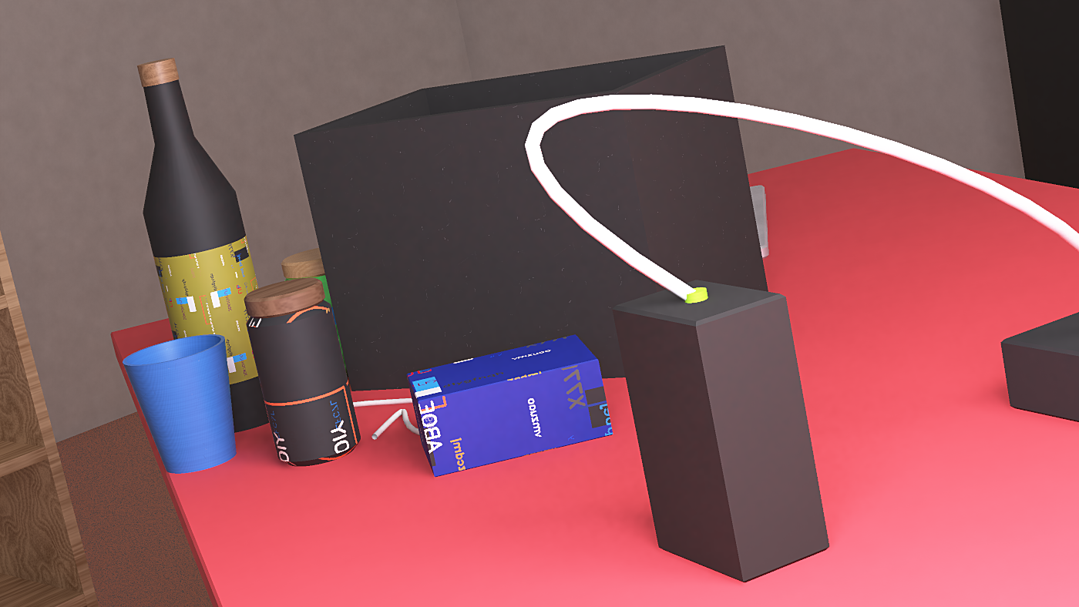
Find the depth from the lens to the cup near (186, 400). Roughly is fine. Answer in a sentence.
Measured from the camera, the cup near (186, 400) is 1.5 metres away.

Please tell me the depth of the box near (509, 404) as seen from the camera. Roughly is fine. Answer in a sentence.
Seen from the camera, the box near (509, 404) lies at a depth of 1.3 metres.

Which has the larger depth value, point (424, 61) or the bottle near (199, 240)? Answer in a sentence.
Between point (424, 61) and the bottle near (199, 240), the object deeper in the scene is point (424, 61).

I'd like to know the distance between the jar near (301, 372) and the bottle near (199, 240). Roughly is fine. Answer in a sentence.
The actual distance between the jar near (301, 372) and the bottle near (199, 240) is close to 0.2 metres.

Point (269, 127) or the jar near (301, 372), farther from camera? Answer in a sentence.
When point (269, 127) and the jar near (301, 372) are compared by camera distance, the farther is point (269, 127).

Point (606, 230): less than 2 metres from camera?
Yes.

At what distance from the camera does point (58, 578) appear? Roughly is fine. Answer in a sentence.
As far as I can tell, point (58, 578) is 2.6 metres from the camera.

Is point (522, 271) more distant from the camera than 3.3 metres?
No.

